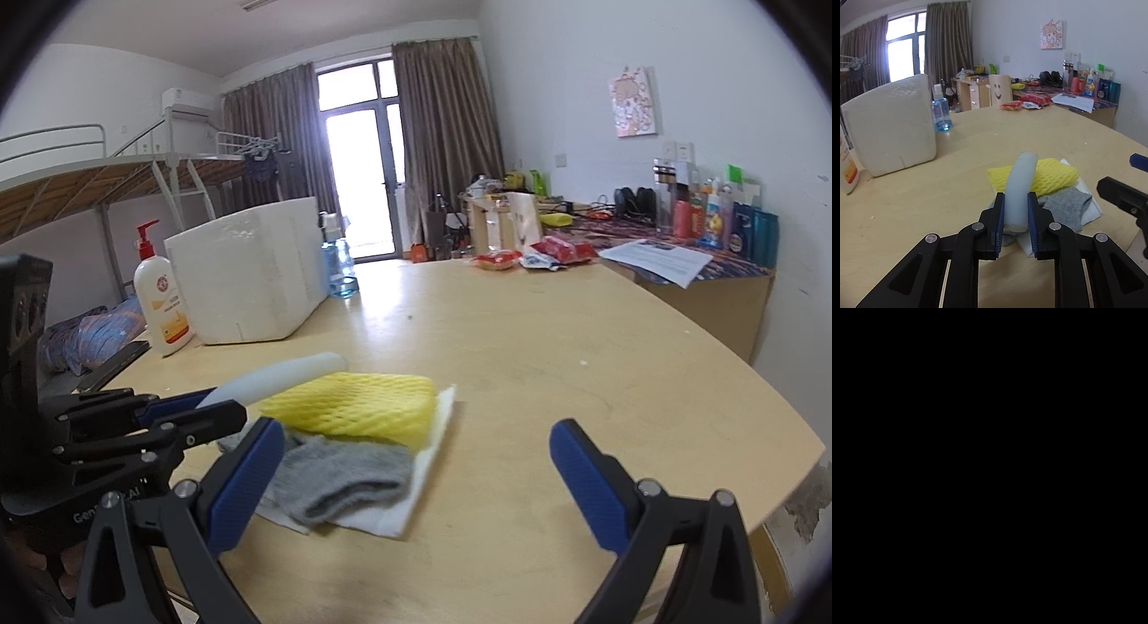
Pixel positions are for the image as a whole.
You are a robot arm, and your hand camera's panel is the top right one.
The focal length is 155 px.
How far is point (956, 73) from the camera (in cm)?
292.4
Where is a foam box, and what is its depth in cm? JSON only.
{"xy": [889, 125], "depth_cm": 18.9}
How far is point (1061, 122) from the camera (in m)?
0.442
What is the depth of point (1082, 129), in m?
0.403
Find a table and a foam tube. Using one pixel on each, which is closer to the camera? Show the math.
Table: pixel (914, 200), depth ≈ 18.3 cm
Foam tube: pixel (1020, 183), depth ≈ 12.4 cm
Comparison: 12.4 < 18.3
Closer: foam tube
